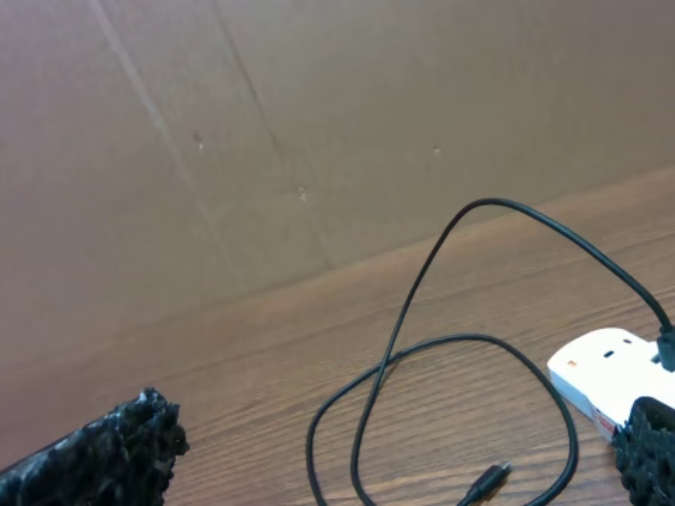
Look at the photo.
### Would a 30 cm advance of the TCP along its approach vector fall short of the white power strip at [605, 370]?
No.

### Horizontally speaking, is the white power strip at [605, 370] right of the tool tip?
Yes.

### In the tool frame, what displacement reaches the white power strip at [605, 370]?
Right by 12.5 cm, down by 11.7 cm and forward by 15.9 cm.

